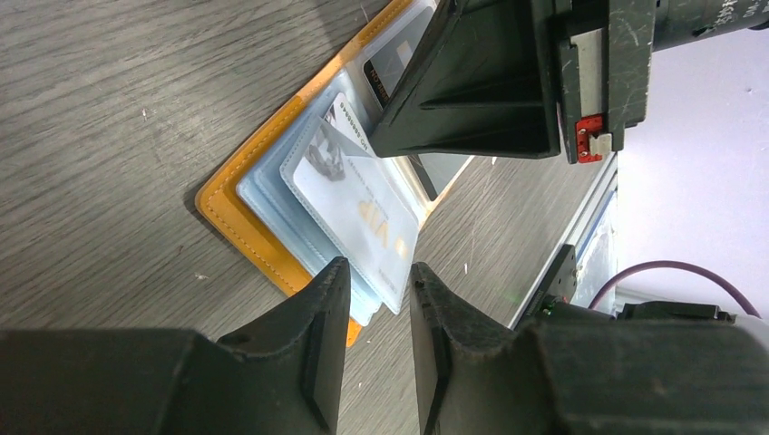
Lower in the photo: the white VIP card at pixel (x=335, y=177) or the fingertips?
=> The fingertips.
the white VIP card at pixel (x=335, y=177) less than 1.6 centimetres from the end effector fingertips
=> No.
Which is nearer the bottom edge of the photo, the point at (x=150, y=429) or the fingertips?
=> The point at (x=150, y=429).
